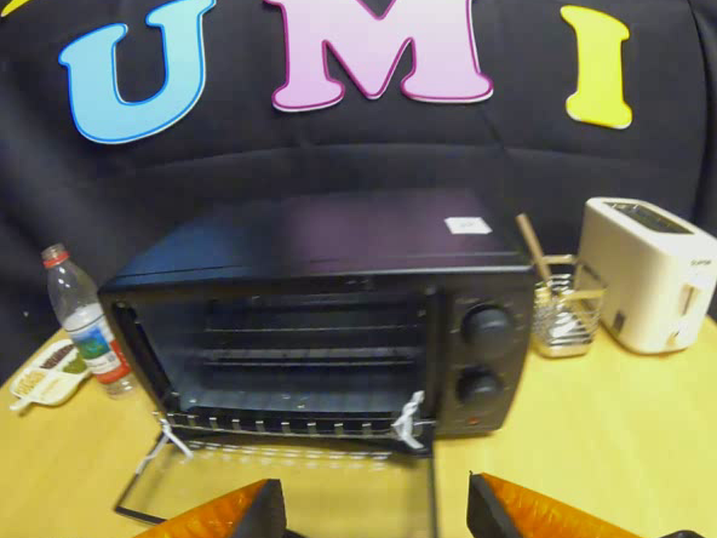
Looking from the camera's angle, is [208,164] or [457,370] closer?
[457,370]

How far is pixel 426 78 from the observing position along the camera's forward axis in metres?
0.570

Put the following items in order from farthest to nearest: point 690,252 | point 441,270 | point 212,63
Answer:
1. point 212,63
2. point 690,252
3. point 441,270

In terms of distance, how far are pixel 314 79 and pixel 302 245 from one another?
42.9 cm

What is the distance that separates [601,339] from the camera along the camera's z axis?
44.2 centimetres

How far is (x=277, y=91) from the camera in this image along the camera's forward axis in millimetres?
578

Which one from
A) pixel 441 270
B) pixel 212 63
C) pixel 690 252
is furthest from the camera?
pixel 212 63

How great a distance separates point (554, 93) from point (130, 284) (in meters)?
0.712

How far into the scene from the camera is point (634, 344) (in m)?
0.404

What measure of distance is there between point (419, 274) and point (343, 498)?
221 millimetres

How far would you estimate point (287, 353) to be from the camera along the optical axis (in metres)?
0.405

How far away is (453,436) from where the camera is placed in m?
0.329

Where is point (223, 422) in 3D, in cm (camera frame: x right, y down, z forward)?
(-12.4, 15.4, 31.1)

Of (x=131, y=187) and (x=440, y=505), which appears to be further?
(x=131, y=187)

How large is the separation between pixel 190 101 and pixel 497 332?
63.7 cm

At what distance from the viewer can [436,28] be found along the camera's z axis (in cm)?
52.0

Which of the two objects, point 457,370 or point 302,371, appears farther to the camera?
point 302,371

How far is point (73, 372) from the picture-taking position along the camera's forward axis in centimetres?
43.9

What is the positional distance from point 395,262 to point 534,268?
0.304 feet

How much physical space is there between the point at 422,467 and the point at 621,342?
1.099 feet

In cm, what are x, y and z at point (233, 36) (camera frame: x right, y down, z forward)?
(-21.6, -45.9, 51.9)

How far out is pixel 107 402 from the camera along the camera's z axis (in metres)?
0.390

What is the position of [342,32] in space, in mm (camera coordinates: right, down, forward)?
(-33, -453, 527)
